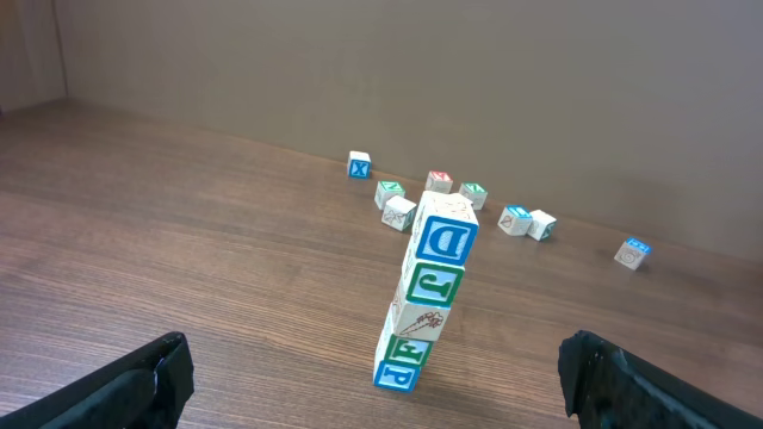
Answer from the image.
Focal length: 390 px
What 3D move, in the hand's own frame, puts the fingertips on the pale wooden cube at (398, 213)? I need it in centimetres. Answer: right 2.0 cm, down 13.3 cm and forward 35.3 cm
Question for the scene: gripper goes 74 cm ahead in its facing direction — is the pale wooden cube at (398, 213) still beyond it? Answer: no
